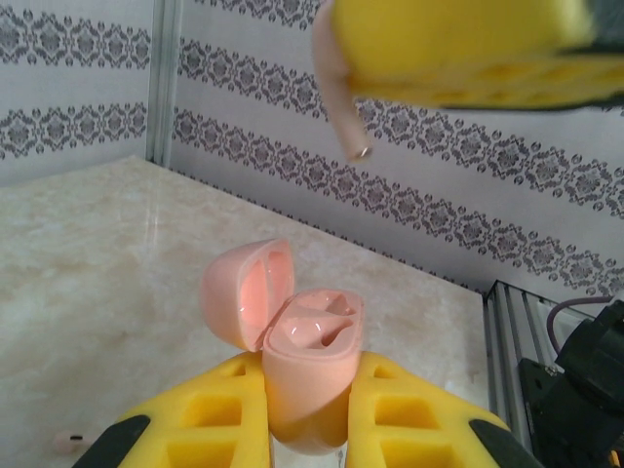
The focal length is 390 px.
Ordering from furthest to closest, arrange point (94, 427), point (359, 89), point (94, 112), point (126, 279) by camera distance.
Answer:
point (94, 112), point (126, 279), point (94, 427), point (359, 89)

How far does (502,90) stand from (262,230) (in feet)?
1.851

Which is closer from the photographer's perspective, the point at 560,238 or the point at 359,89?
the point at 359,89

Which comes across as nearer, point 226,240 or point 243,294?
point 243,294

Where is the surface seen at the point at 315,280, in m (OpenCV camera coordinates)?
(0.014, 0.060, 0.538)

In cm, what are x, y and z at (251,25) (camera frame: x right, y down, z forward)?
(-9.7, -37.6, 67.8)

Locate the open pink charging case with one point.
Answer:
(312, 342)

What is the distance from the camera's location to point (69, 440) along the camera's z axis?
0.264 m

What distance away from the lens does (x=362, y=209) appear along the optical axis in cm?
72.0

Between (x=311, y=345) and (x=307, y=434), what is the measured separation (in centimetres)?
1.8

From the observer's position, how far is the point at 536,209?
611 millimetres

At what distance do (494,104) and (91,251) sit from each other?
1.632ft

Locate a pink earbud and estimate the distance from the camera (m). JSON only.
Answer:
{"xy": [337, 93], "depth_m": 0.079}

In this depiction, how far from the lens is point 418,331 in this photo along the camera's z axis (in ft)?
1.616

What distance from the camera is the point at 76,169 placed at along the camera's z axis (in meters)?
0.678

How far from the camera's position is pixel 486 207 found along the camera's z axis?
2.095ft

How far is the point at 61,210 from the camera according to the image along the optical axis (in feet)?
1.768

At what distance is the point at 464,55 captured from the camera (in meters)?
0.062
